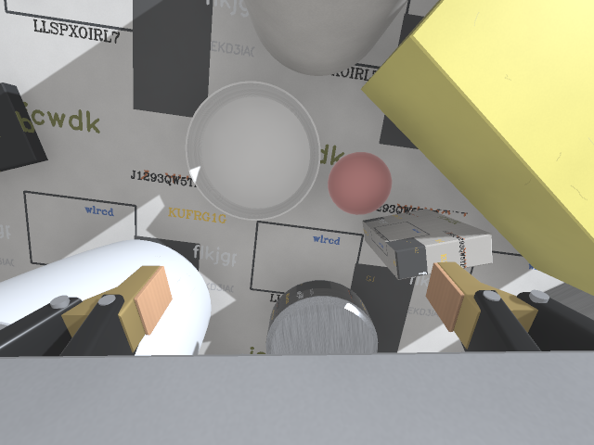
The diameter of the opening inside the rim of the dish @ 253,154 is 0.091 meters.
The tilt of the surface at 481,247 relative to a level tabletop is 0 degrees.
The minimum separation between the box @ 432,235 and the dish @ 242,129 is 0.049 meters.
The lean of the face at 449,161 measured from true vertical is 0 degrees.
